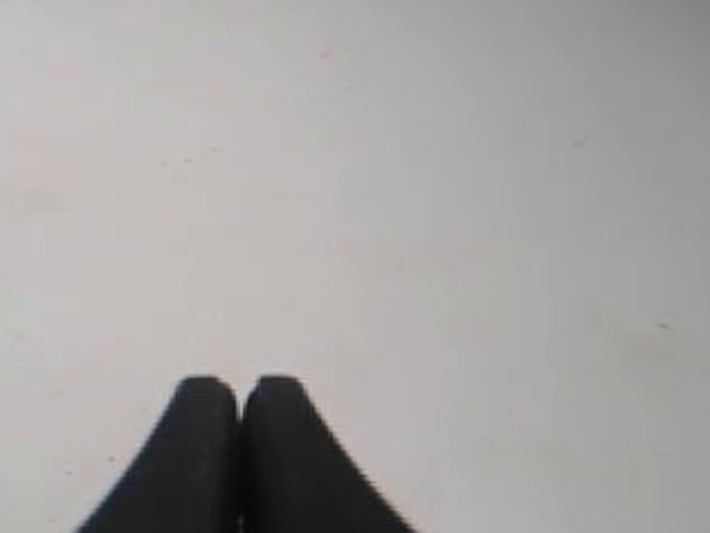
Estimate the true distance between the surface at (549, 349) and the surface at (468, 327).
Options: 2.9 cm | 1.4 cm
2.9 cm
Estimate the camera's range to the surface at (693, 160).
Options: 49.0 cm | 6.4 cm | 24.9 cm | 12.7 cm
49.0 cm
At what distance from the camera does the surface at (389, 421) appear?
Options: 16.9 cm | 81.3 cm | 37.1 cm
37.1 cm
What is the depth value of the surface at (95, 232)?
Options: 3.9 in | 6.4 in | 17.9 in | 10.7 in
17.9 in
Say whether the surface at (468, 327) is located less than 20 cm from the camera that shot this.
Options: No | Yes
No
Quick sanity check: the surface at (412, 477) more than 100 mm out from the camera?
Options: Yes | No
Yes
